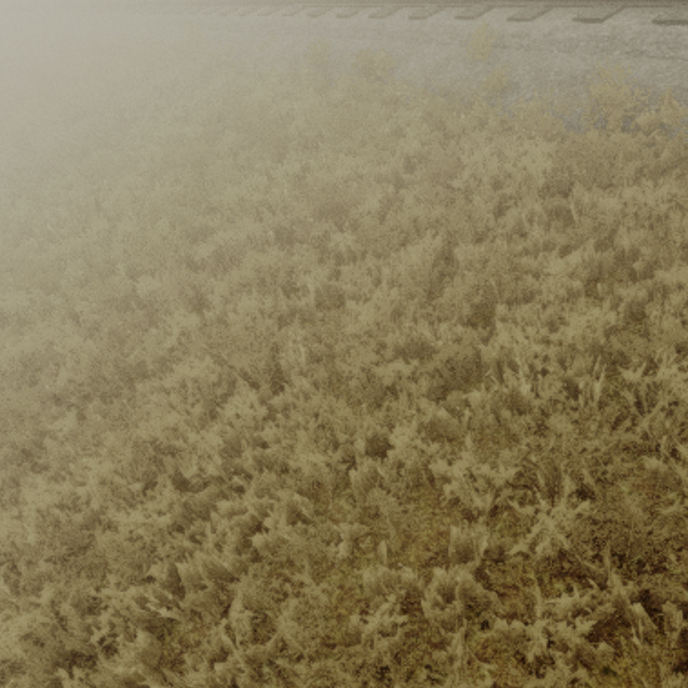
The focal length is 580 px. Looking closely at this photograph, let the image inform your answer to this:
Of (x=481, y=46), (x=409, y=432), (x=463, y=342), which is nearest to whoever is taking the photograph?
(x=409, y=432)

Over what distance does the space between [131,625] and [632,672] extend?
3263 mm

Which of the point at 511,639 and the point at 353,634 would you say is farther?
the point at 353,634

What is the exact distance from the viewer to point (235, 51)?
1484 cm

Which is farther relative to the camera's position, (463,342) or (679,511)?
(463,342)

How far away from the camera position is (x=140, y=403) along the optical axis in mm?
5954

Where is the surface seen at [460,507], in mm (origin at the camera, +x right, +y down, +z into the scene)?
(873, 1251, 4342)

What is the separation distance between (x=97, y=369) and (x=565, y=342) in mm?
4910

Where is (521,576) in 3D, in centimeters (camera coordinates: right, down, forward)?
(119, 158, 384)

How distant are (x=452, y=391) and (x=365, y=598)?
1766mm

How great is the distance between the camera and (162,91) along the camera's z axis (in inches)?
560

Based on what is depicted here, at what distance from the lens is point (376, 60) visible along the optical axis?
10.3m

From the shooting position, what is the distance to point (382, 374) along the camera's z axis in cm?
522

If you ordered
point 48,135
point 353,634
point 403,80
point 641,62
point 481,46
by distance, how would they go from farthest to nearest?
point 48,135 > point 403,80 > point 481,46 > point 641,62 > point 353,634

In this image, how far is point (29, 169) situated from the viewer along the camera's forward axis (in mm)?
13128

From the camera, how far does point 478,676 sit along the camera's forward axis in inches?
135

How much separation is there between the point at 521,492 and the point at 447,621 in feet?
3.85

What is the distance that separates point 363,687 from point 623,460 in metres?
2.48

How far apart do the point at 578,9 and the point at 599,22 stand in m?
0.81

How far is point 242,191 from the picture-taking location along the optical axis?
27.6 feet

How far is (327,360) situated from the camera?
19.9 feet

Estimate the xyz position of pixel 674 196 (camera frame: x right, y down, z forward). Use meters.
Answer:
(3.28, -1.43, 6.14)

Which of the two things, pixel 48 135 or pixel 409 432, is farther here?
pixel 48 135
